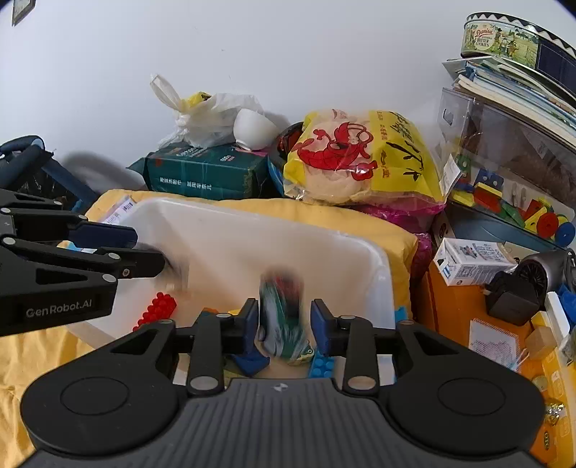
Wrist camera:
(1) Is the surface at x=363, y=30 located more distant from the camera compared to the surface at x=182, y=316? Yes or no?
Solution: Yes.
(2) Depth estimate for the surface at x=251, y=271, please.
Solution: Approx. 29.7 cm.
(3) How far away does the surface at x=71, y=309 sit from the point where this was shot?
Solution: Approx. 8.0 cm.
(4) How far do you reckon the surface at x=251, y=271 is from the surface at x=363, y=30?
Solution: Approx. 52.5 cm.
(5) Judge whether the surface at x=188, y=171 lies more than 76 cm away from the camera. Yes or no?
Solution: No.
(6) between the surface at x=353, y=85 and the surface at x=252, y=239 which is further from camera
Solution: The surface at x=353, y=85.
